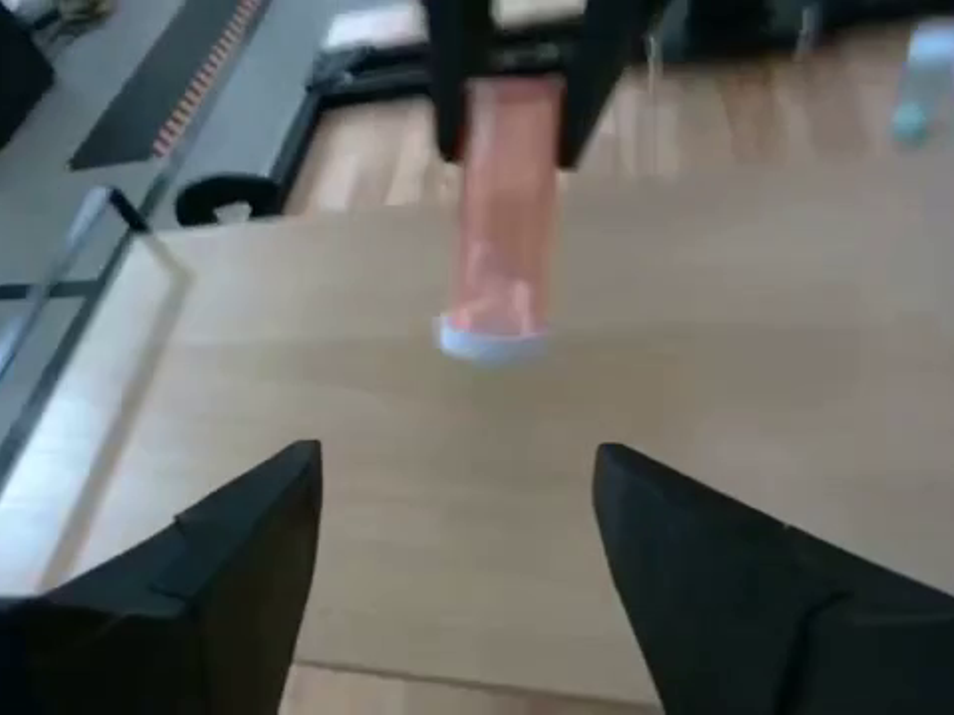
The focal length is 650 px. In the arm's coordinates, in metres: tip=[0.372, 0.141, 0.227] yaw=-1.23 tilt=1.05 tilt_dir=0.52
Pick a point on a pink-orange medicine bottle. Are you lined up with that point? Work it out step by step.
Pink-orange medicine bottle: pixel (494, 317)
Where the gripper would land if lowered vertically: (548, 630)
Offset right in the picture ~ 0.005 m (as if seen from straight overhead; perspective puts the point's pixel left of the landing spot)
Offset up in the picture ~ 0.046 m
Picture right, in the arm's axes = (cos(yaw), sin(yaw)) = (cos(-1.23), sin(-1.23)) = (0.334, -0.942)
Picture up, in the arm's axes = (-sin(yaw), cos(yaw)) = (0.942, 0.334)
Move = offset right * picture right + offset up * picture up = 0.005 * (0.334, -0.942) + 0.046 * (0.942, 0.334) = (0.045, 0.011) m
Goal = tip + move = (0.372, 0.141) + (0.045, 0.011) = (0.417, 0.152) m
Length of the move = sqrt(0.045**2 + 0.011**2) = 0.046 m
Lined up (within 0.02 m)? 0.046 >= 0.02, so no
